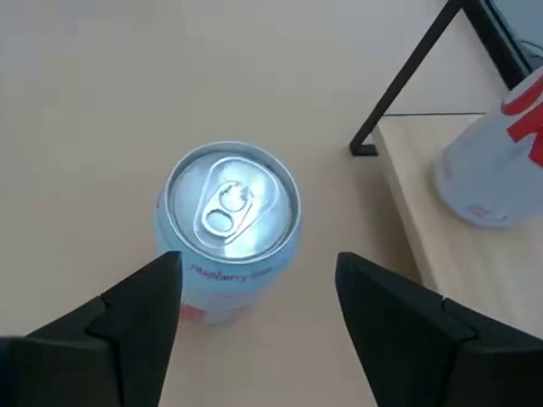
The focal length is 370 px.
side-to-side offset of the silver can located at [229, 227] from fingertips
left 11 mm
Still short of the silver can located at [229, 227] after the jaws advance 70 mm straight ahead?
[A] Yes [B] No
B
